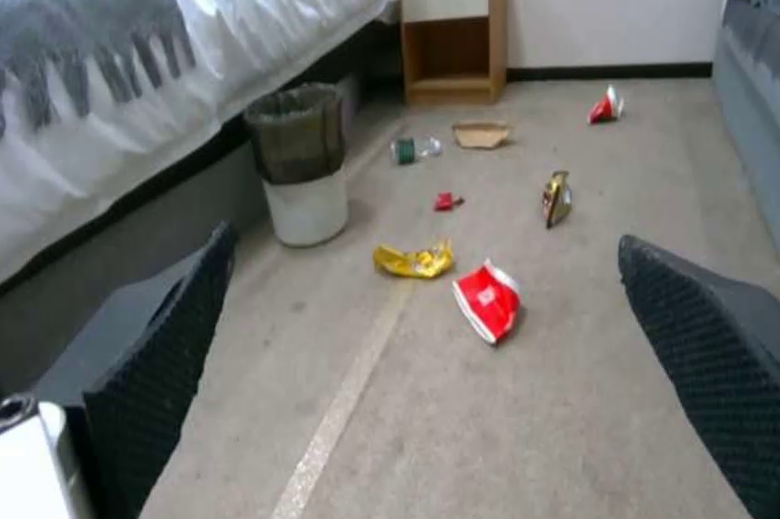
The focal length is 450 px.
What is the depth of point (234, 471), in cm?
65.8
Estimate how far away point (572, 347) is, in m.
0.78
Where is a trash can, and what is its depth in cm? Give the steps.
Location: (294, 124)
Edges: (261, 176), (343, 156)
Apparent size = √((343 - 261)² + (176 - 156)²) = 84 px
Actual size ≈ 19.8 cm
Distance from the camera = focal length × actual size / apparent size = 450 × 19.8 / 84 = 106.1 cm
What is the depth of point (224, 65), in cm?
105.1
